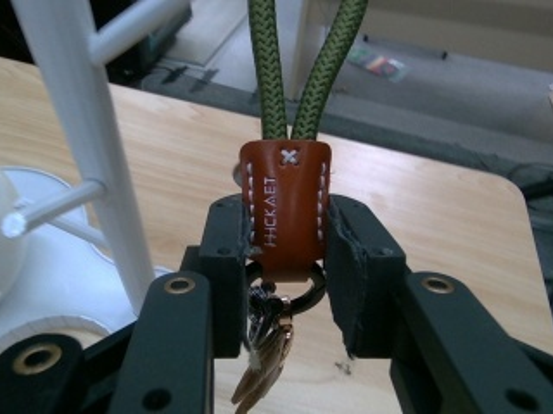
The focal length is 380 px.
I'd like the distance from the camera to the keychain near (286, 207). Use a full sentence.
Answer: In this image, the depth of the keychain near (286, 207) is roughly 90 mm.
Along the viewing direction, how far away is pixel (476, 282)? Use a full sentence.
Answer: Seen from the camera, pixel (476, 282) lies at a depth of 304 mm.
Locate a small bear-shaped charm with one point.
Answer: I can't find the small bear-shaped charm in this picture.
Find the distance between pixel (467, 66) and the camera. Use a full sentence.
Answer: Seen from the camera, pixel (467, 66) lies at a depth of 1908 mm.
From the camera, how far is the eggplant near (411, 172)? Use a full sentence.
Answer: I can't see the eggplant here.
